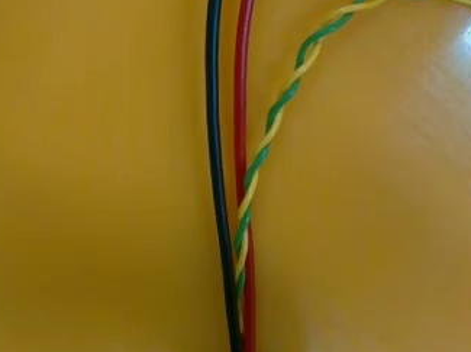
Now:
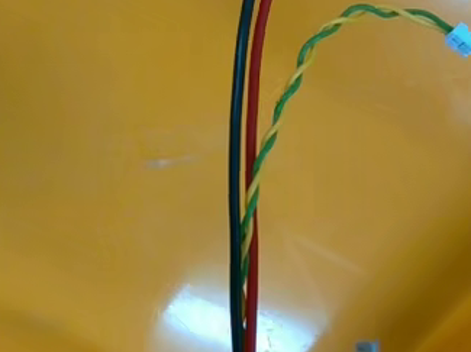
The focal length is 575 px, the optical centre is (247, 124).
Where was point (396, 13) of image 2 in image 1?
moved
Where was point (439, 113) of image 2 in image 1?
out of view
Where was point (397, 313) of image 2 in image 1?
out of view
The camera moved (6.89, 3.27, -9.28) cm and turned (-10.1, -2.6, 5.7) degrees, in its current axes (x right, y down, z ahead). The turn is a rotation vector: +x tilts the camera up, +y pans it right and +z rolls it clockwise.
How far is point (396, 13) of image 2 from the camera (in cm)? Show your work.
Same point in image 1: it moved, so can't triangulate
Depth ≈ 19.0 cm
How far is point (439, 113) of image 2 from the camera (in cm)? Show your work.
Same point in image 1: out of view, so can't triangulate
Depth ≈ 20.7 cm
